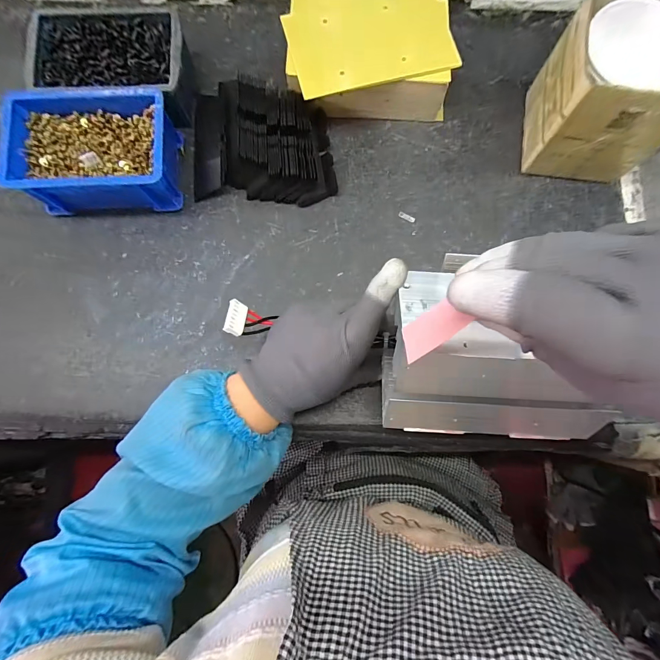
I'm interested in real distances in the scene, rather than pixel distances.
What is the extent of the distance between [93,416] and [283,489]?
0.240m

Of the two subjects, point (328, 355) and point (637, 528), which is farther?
point (637, 528)

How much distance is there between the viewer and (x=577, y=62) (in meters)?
0.296

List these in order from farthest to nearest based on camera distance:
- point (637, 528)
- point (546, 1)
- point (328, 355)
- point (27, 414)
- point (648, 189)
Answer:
point (637, 528), point (546, 1), point (648, 189), point (27, 414), point (328, 355)

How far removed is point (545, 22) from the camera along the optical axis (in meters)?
0.432

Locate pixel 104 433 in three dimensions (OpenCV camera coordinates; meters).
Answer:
(-0.217, 0.102, 0.340)

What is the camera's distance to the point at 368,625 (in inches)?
7.07

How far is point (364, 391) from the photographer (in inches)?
13.31

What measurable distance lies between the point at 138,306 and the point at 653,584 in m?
0.973

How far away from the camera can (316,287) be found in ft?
1.196

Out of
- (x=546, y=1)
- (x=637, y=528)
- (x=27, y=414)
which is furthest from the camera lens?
(x=637, y=528)

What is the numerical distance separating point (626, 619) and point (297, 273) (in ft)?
2.848

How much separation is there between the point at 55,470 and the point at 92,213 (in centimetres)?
64.1

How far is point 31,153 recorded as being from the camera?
1.173 feet

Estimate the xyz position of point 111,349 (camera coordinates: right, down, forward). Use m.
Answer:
(-0.215, 0.022, 0.351)

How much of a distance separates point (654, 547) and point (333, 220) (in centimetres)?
83.4

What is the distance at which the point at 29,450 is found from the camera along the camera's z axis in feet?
1.964

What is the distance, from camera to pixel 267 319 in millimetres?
306

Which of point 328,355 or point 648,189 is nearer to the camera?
point 328,355

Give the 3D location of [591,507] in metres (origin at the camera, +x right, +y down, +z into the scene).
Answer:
(0.506, 0.346, 0.621)

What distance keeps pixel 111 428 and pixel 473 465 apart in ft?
1.545

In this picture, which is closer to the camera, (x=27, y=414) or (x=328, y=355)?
(x=328, y=355)

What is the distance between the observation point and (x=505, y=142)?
39.8 cm
